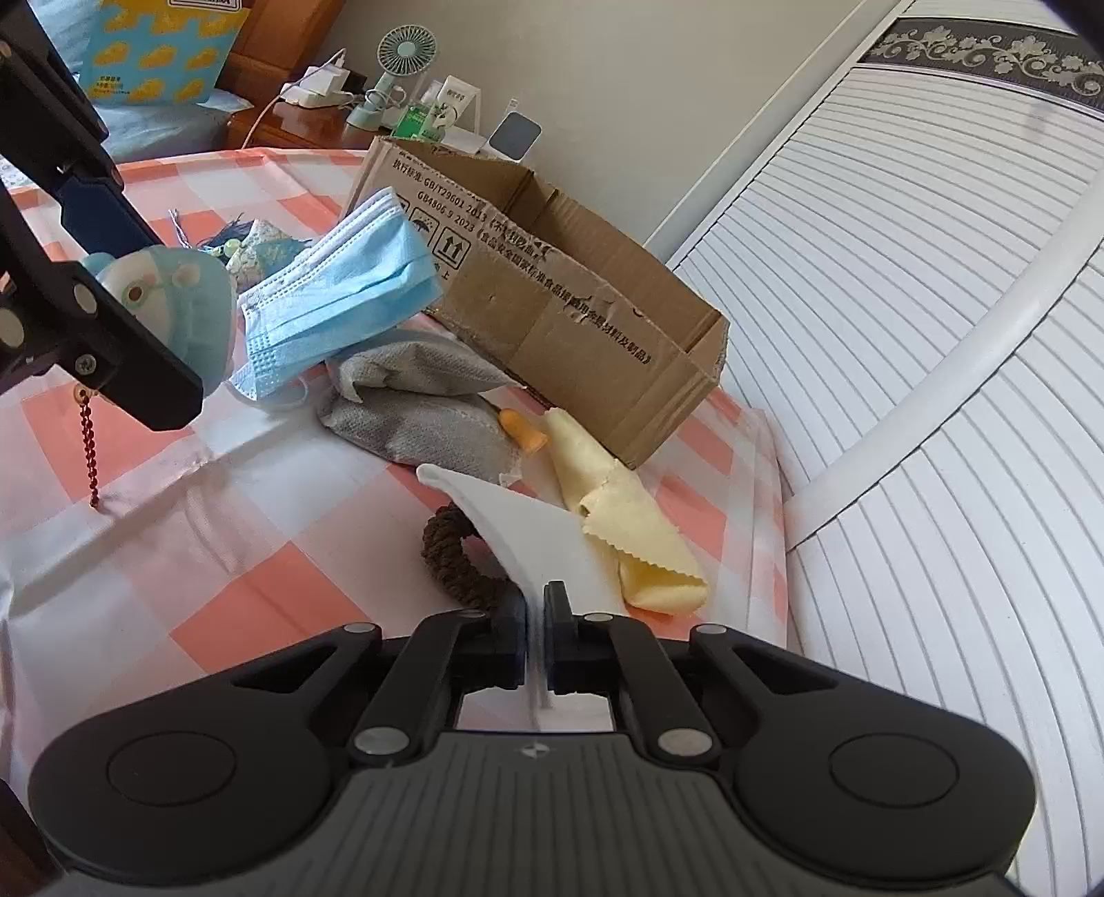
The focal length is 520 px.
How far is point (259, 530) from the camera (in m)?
0.15
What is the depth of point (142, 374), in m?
0.09
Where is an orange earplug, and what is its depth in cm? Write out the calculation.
Pixel: (521, 428)
Endpoints: (497, 413), (541, 449)
Apparent size = √((541 - 497)² + (449 - 413)²) = 57 px
True size ≈ 2.5 cm
Depth = focal length × true size / apparent size = 520 × 2.5 / 57 = 22.8 cm
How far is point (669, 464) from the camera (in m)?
0.34
